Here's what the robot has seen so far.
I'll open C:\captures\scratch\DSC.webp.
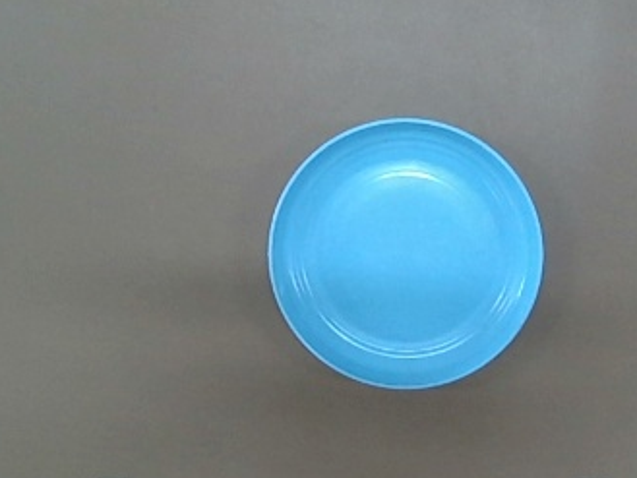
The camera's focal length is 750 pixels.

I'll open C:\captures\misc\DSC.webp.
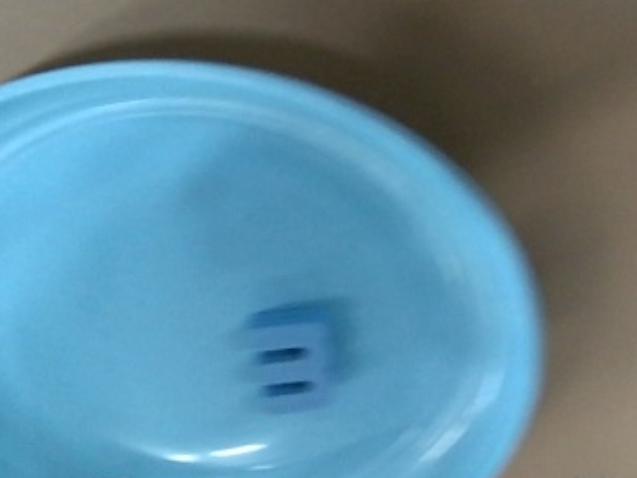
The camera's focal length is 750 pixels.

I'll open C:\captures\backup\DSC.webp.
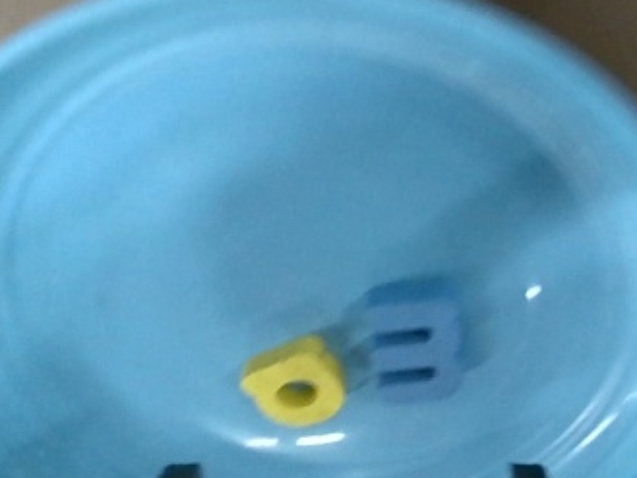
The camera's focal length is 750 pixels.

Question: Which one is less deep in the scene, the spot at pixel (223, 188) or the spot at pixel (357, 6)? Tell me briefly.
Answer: The spot at pixel (357, 6), by the look of it.

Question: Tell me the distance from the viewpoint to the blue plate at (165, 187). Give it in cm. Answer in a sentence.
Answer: It's roughly 18.0 centimetres from the lens.

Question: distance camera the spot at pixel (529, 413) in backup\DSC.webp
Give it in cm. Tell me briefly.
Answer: Depth: 20.8 centimetres.

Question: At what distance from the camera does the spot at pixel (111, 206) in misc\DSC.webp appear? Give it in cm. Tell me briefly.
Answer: About 21.1 centimetres from the camera.

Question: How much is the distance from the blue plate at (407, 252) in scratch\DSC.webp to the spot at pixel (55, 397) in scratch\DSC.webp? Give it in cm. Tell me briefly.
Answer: About 29.7 centimetres.

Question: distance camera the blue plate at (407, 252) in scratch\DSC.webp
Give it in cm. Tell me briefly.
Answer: Roughly 55.5 centimetres from the viewpoint.

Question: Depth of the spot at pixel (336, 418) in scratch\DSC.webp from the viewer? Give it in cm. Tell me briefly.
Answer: About 58.5 centimetres from the camera.

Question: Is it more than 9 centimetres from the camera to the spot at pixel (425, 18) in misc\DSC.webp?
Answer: yes

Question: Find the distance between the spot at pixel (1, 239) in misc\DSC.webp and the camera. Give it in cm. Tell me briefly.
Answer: 21.6 centimetres or so.

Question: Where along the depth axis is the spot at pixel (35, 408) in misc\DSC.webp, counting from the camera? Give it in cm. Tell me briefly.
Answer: Somewhere near 24.8 centimetres.

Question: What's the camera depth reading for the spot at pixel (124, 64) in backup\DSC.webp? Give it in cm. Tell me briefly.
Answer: About 16.0 centimetres.

